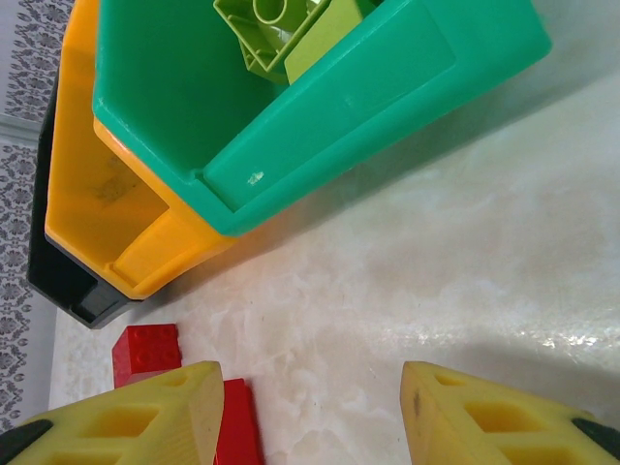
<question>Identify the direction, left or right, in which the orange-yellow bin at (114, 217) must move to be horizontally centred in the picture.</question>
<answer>Right.</answer>
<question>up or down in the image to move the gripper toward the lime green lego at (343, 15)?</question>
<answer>Up.</answer>
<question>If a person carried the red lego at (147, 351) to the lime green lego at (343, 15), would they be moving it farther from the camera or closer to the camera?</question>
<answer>Closer.</answer>
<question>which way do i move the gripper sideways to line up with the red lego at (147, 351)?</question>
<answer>Left.</answer>
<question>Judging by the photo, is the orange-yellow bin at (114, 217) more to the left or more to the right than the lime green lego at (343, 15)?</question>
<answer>Left.</answer>
